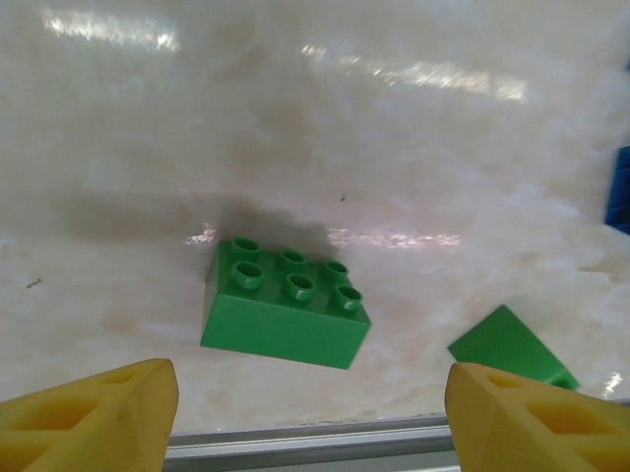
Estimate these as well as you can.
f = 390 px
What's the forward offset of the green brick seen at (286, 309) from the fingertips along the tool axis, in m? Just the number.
0.020
